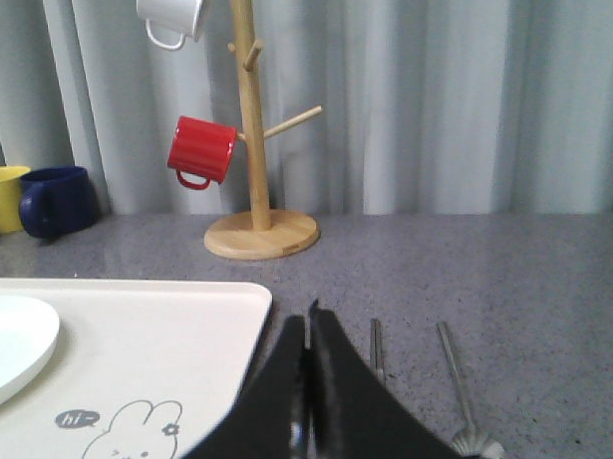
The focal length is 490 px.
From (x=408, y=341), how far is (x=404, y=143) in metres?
0.325

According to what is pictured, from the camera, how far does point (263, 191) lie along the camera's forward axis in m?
0.615

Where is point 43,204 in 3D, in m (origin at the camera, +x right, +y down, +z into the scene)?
(-0.341, -0.032, 0.637)

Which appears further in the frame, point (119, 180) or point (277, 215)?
point (119, 180)

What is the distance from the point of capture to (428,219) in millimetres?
677

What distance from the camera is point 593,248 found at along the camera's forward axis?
0.575 meters

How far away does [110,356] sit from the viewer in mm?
418

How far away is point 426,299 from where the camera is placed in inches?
19.09

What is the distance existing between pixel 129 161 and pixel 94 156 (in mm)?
52

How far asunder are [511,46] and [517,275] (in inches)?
11.22

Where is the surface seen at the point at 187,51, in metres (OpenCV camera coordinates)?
(-0.157, -0.236, 0.644)

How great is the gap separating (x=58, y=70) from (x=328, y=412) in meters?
0.747

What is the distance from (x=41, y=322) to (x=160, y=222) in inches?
10.47

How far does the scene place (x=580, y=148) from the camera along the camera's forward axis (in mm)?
647

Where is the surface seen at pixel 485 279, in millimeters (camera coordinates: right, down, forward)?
(187, 52, 518)

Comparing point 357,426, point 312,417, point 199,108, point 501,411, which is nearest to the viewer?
point 357,426

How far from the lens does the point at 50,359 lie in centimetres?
41.9

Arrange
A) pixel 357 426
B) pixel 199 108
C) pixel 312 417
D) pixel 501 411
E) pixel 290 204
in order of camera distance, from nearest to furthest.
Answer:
1. pixel 357 426
2. pixel 312 417
3. pixel 501 411
4. pixel 199 108
5. pixel 290 204

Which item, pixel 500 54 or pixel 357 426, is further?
pixel 500 54

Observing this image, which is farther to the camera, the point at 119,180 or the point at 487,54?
the point at 119,180

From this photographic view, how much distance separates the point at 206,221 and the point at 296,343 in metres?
0.619

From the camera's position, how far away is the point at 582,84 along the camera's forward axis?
24.24 inches

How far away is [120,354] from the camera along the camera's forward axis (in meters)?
0.420
